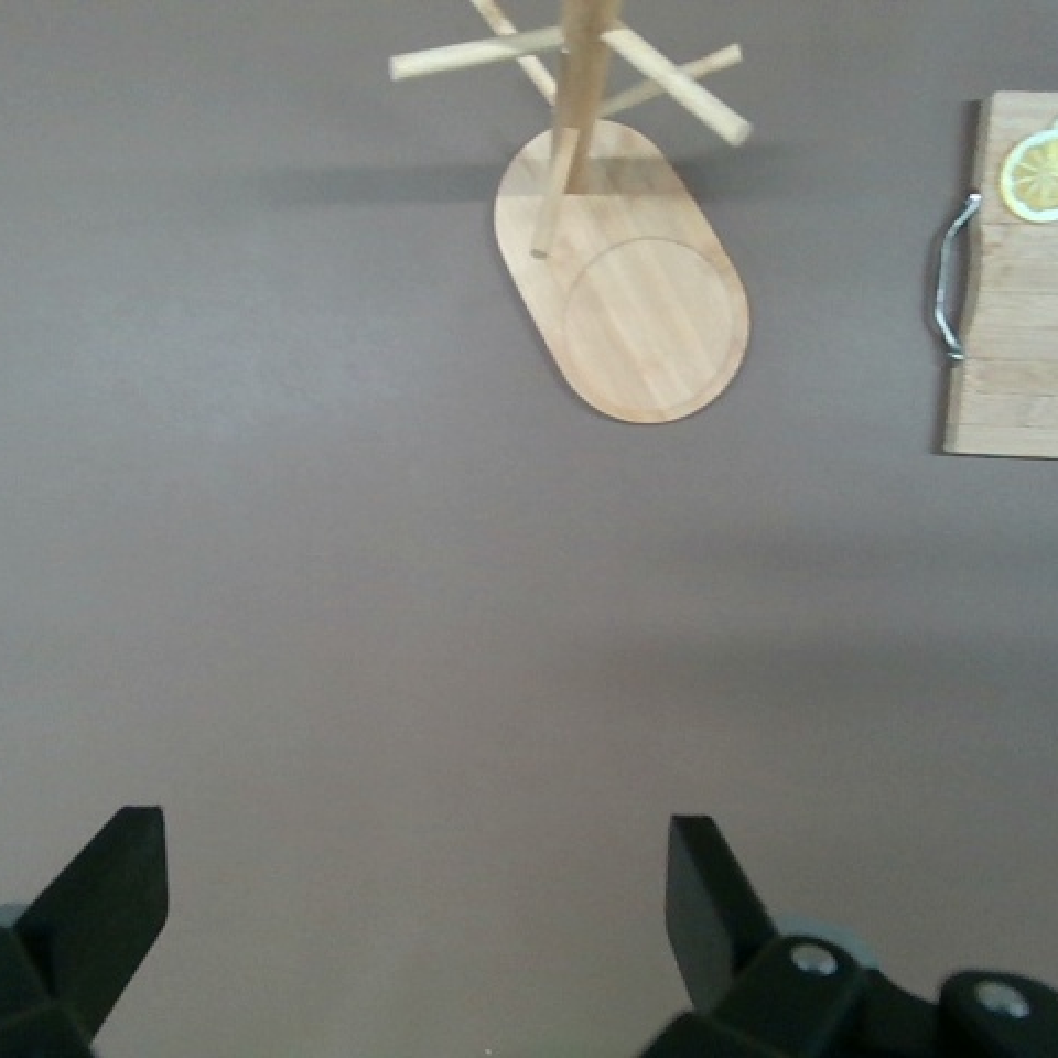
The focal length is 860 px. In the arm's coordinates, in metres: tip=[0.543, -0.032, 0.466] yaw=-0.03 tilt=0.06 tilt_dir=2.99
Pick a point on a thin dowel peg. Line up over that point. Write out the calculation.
Thin dowel peg: pixel (477, 54)
Going straight down, the gripper lands at: (499, 570)
Error right in the image ≈ 0.003 m
Error up in the image ≈ 0.267 m
Image right, in the arm's axes = (cos(yaw), sin(yaw)) = (cos(-0.03), sin(-0.03)) = (1.000, -0.030)
Image up, in the arm's axes = (-sin(yaw), cos(yaw)) = (0.030, 1.000)
Move = error right × image right + error up × image up = 0.003 × (1.000, -0.030) + 0.267 × (0.030, 1.000) = (0.011, 0.267) m
New position = tip + move = (0.543, -0.032) + (0.011, 0.267) = (0.554, 0.235) m
Length of the move = √(0.011² + 0.267²) = 0.267 m
Lined up to begin with (within 0.02 m)? 0.267 ≥ 0.02, so no
